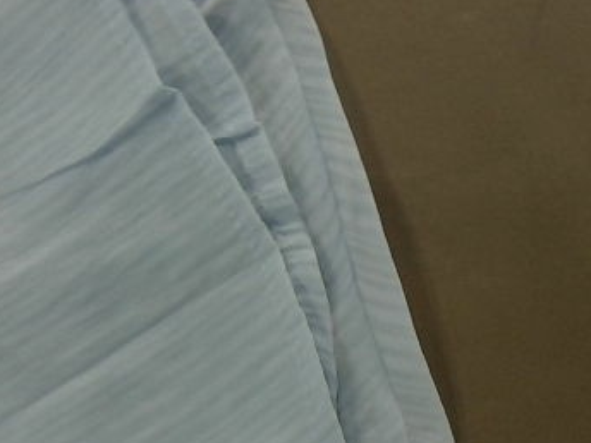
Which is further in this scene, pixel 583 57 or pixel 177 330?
pixel 177 330

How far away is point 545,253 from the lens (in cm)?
20.3

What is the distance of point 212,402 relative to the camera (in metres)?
0.23

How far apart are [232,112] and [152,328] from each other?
0.07m

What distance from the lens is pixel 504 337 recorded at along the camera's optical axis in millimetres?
205

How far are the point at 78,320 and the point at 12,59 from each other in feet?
0.29

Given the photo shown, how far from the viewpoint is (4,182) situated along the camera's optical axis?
25.6 cm

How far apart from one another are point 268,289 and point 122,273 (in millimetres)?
46

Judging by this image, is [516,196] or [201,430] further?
[201,430]

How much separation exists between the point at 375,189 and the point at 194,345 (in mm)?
69

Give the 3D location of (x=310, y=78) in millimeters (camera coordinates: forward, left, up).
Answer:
(230, -4, 42)

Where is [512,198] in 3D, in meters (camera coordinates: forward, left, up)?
(0.207, -0.057, 0.006)

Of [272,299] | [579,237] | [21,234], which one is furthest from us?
[21,234]

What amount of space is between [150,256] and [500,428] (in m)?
0.11

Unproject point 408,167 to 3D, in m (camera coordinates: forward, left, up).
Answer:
(0.218, -0.031, 0.015)

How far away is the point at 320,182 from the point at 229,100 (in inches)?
1.46

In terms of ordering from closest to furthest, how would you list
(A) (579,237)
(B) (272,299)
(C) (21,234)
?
(A) (579,237), (B) (272,299), (C) (21,234)

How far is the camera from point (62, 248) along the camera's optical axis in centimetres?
24.6

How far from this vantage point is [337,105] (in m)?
0.23

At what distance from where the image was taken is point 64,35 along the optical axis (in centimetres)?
25.4

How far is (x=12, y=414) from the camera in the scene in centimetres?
24.7

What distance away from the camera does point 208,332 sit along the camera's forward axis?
0.23 meters

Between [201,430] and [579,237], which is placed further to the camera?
[201,430]
